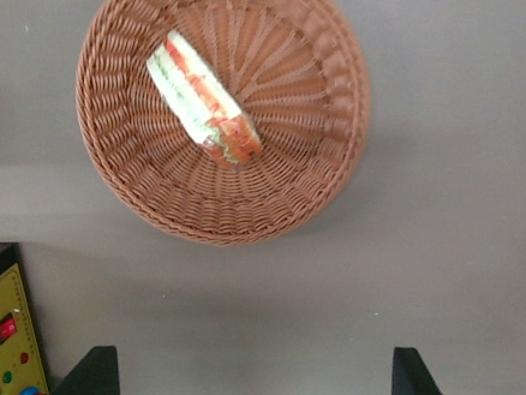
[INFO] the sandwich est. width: 2.0 in
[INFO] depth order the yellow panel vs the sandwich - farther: The yellow panel
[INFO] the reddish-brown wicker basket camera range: 20.6 in
